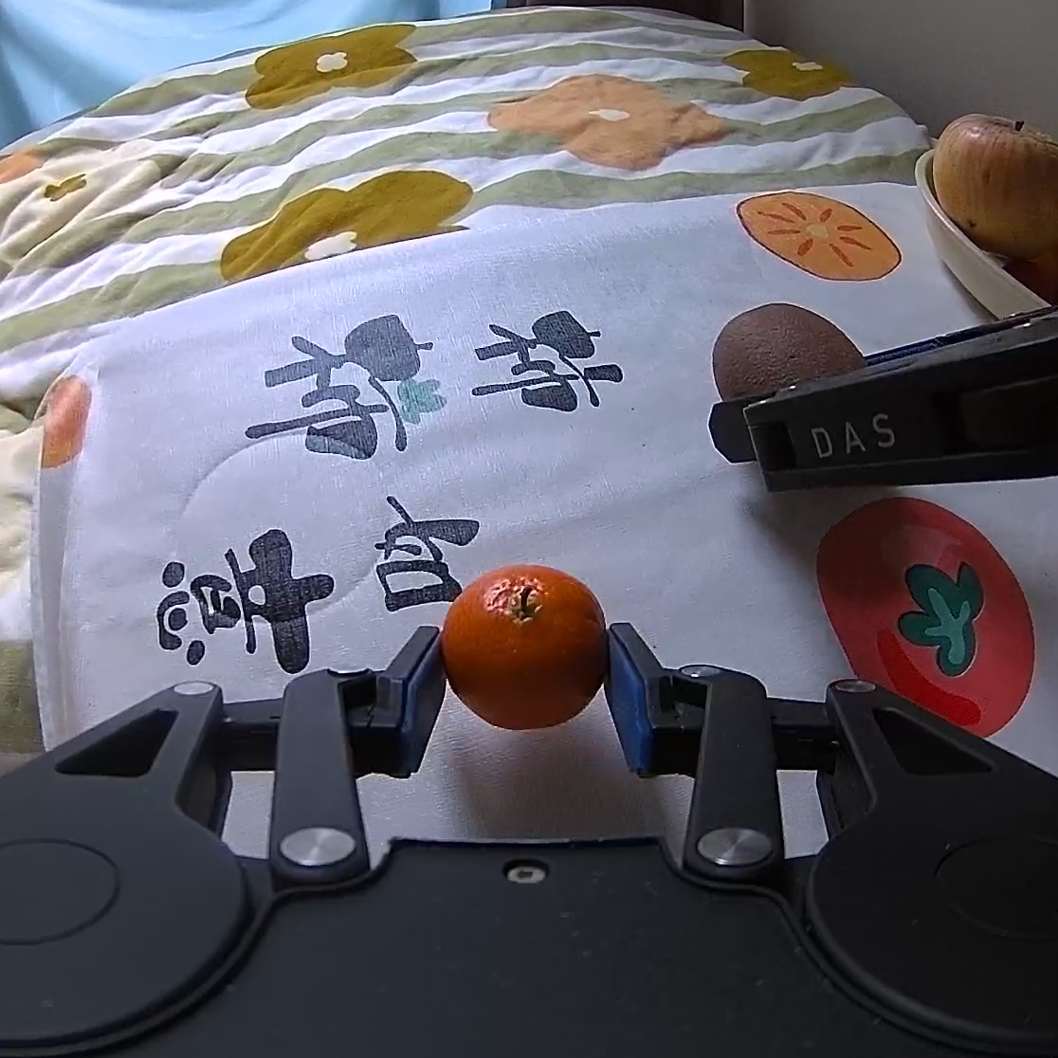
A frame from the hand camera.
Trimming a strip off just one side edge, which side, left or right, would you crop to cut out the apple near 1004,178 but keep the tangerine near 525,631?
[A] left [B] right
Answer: B
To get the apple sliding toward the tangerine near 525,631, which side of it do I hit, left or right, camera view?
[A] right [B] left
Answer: A
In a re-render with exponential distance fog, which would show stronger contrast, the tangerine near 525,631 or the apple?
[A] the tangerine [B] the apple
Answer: A
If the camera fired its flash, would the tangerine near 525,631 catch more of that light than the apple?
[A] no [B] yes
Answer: B
